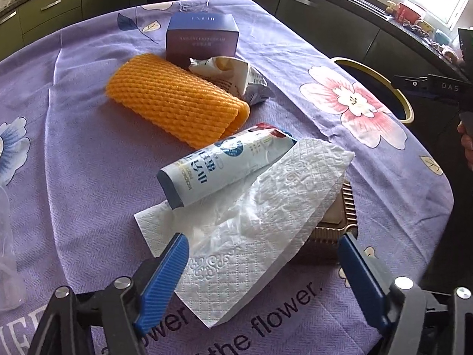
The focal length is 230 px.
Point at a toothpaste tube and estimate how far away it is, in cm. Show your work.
Position in the image: (224, 162)
Opposite edges: (217, 141), (236, 180)
Apparent span = √((236 - 217)² + (180 - 141)²) = 43 px
Real span ≈ 2.8 cm
Depth = focal length × real span / apparent span = 230 × 2.8 / 43 = 15.0 cm
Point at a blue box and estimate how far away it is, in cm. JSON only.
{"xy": [197, 35], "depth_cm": 19.8}
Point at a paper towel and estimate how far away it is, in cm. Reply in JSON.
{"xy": [243, 232], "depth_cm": 12.1}
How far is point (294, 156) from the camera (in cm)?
14.8
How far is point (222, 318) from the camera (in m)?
0.100
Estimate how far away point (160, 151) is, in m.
0.165
